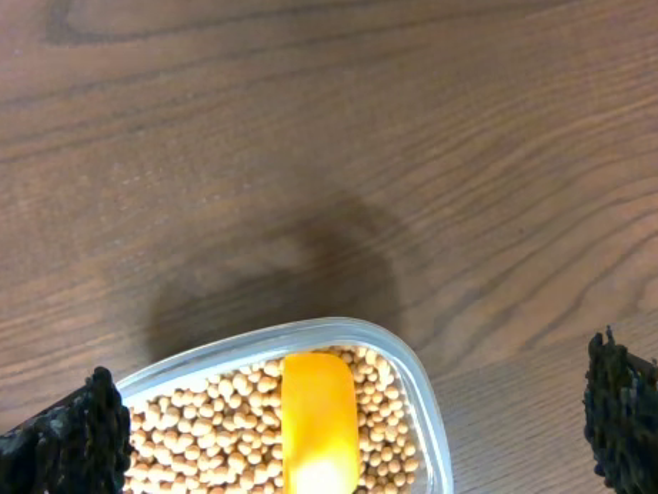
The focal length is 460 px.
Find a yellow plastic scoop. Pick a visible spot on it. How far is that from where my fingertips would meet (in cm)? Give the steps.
Where the fingertips would meet: at (337, 404), depth ≈ 9.5 cm
Yellow plastic scoop: at (321, 456), depth ≈ 18.2 cm
Forward = object depth - fingertip depth = 18.2 - 9.5 = 8.7 cm
Right of the fingertips ≈ -0.6 cm
Down from the fingertips ≈ 5.3 cm
Straight-line distance = √(forward² + right² + down²) = √(8.7² + (-0.6)² + 5.3²) = 10.2 cm
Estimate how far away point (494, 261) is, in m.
0.29
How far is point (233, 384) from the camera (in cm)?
21.3
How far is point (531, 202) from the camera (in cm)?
28.7
